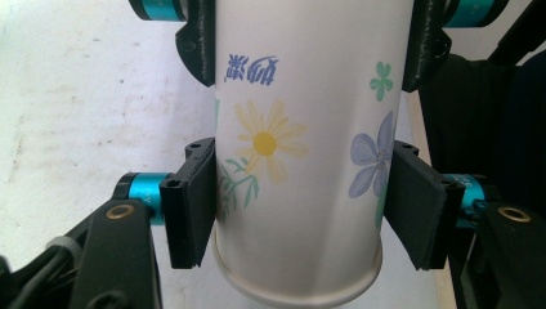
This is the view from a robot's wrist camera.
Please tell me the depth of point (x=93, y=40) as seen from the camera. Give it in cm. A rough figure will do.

21 cm

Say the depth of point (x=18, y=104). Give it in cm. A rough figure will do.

20 cm

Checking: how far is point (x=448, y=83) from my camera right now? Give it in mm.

303 mm

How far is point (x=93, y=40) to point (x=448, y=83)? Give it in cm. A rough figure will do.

34 cm

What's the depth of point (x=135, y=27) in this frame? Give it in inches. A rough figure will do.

8 in

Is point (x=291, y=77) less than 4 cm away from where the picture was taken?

no

